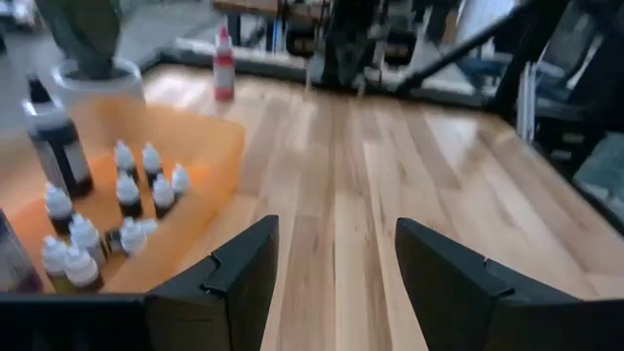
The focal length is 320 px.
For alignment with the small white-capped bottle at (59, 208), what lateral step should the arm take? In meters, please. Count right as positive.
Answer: -0.219
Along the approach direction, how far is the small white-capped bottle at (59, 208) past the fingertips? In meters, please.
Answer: 0.134
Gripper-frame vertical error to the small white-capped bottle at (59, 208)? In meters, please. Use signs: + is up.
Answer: -0.055
